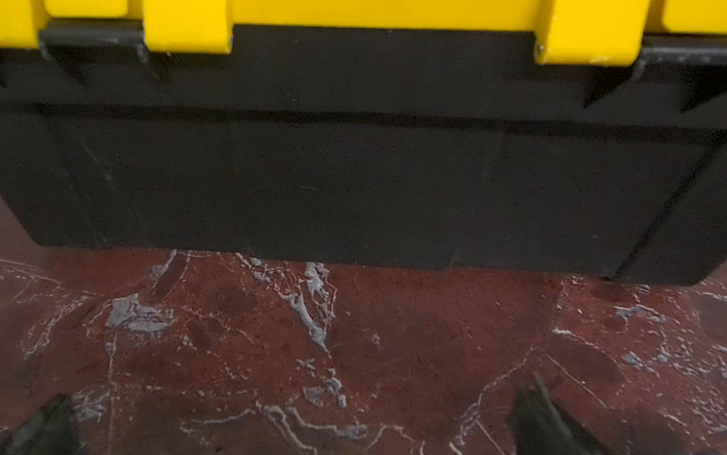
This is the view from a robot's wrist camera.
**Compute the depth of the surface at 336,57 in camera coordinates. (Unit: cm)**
11.9 cm

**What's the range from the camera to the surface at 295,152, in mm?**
163 mm

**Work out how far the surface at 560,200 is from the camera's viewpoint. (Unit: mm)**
188 mm

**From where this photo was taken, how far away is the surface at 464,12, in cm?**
11.1 cm

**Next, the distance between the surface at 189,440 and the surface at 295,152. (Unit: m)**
0.112 m

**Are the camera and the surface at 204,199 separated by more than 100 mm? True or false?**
True

